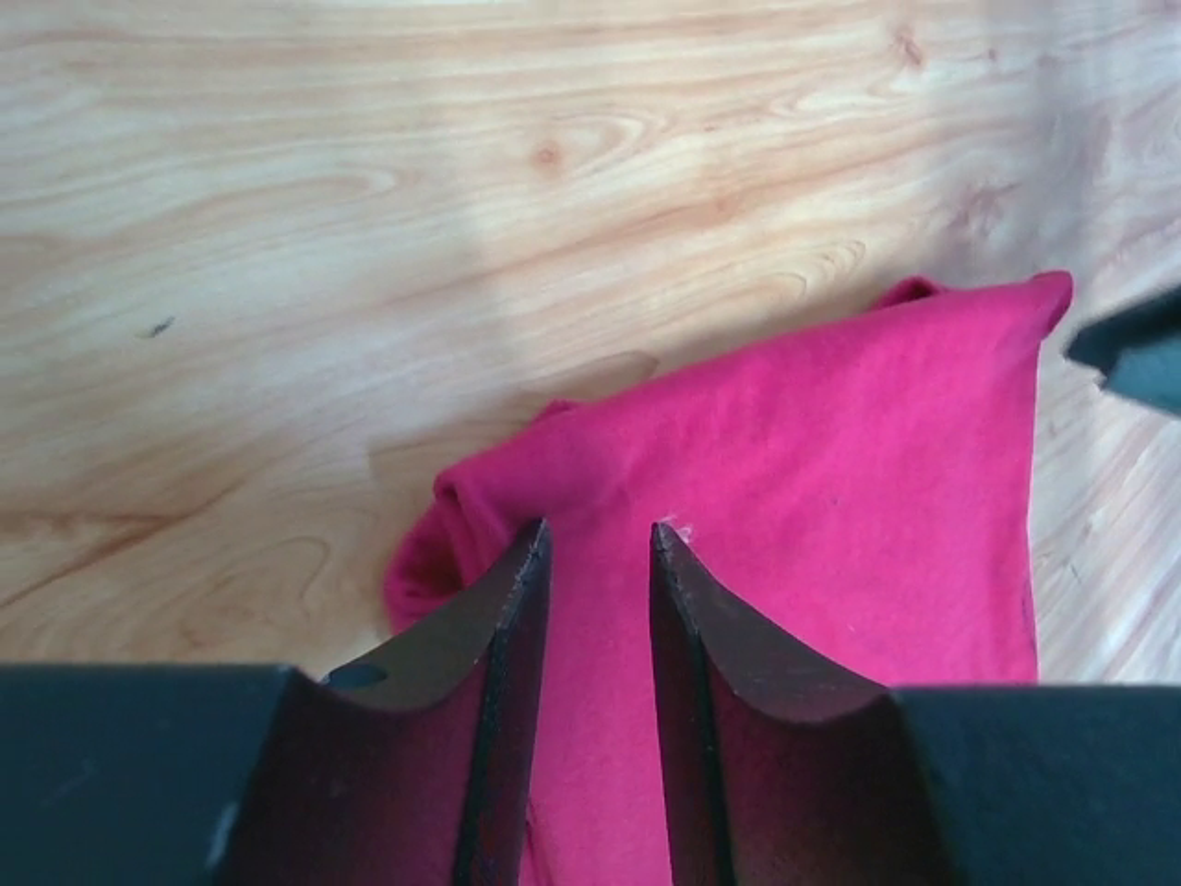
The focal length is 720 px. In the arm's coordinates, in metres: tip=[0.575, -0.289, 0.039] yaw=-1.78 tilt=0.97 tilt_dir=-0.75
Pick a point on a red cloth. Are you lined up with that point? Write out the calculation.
Red cloth: pixel (838, 466)
Spot straight below the gripper: (575, 541)
Gap right in the image ≈ 0.090 m
Gap up in the image ≈ 0.012 m
Image right, in the arm's axes = (cos(yaw), sin(yaw)) = (cos(-1.78), sin(-1.78)) = (-0.208, -0.978)
Image up, in the arm's axes = (-sin(yaw), cos(yaw)) = (0.978, -0.208)
Move = gap right × image right + gap up × image up = 0.090 × (-0.208, -0.978) + 0.012 × (0.978, -0.208) = (-0.007, -0.091) m
Goal = tip + move = (0.575, -0.289) + (-0.007, -0.091) = (0.568, -0.380) m
Length of the move = √((-0.007)² + (-0.091)²) = 0.091 m
Lined up (within 0.02 m)? 0.091 ≥ 0.02, so no
